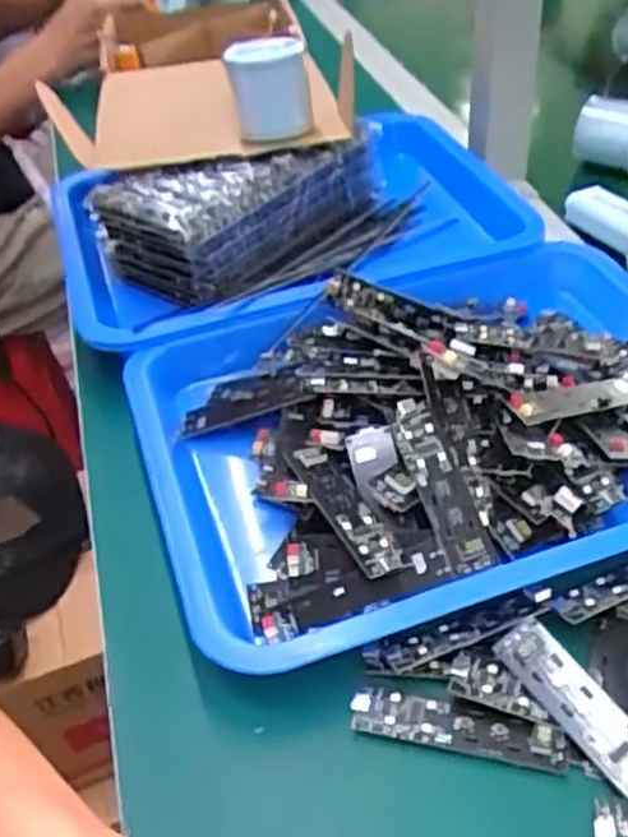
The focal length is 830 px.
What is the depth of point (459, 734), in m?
0.35
